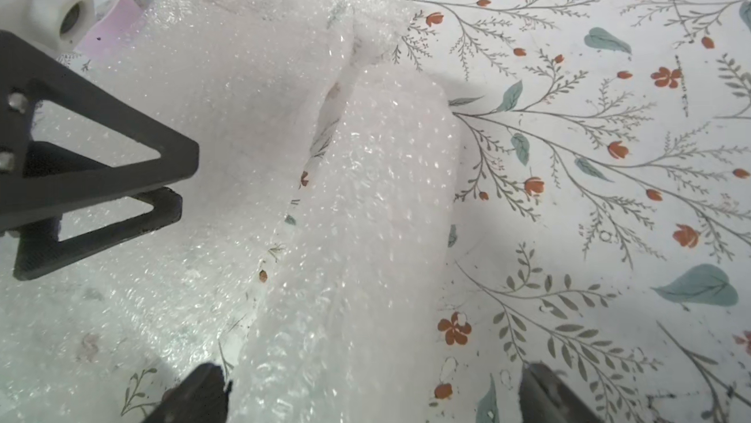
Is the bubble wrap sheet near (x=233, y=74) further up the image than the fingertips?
Yes.

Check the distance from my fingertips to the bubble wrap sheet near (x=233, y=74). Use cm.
The fingertips are 33.5 cm from the bubble wrap sheet near (x=233, y=74).

